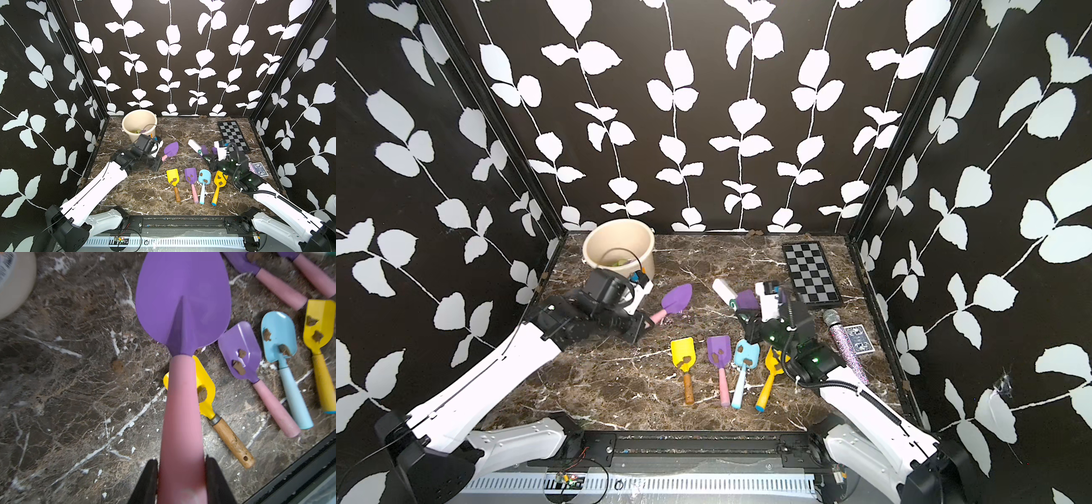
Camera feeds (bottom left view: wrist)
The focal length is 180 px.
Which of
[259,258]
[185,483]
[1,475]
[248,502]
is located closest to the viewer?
[185,483]

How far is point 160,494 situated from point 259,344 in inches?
12.76

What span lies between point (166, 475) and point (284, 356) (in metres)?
0.331

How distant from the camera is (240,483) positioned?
309 mm

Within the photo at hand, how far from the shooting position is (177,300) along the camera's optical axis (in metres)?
0.113

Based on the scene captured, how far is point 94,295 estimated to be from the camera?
288 mm

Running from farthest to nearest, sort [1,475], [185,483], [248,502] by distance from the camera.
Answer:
1. [248,502]
2. [1,475]
3. [185,483]

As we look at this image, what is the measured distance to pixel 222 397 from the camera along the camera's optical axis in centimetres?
31.0

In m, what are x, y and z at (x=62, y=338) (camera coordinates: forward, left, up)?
(0.280, 0.160, 0.057)

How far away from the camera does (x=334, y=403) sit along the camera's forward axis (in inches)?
11.94

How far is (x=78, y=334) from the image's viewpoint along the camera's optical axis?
283mm

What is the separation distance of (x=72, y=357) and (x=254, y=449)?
33.3cm

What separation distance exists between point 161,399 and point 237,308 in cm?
21.1

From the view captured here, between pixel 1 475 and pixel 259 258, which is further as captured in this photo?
pixel 259 258

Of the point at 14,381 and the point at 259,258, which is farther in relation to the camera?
the point at 259,258

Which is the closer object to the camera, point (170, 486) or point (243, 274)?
point (170, 486)

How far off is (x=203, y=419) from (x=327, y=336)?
29.3 centimetres

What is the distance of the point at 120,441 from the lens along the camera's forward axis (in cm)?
28.5

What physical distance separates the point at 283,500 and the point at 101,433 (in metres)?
0.331

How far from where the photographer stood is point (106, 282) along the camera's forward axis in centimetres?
29.2

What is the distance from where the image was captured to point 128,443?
0.941 feet

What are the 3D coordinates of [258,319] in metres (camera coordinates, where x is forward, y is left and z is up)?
(0.327, -0.174, 0.106)

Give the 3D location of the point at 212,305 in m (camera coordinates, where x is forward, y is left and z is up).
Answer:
(0.114, -0.029, 0.045)
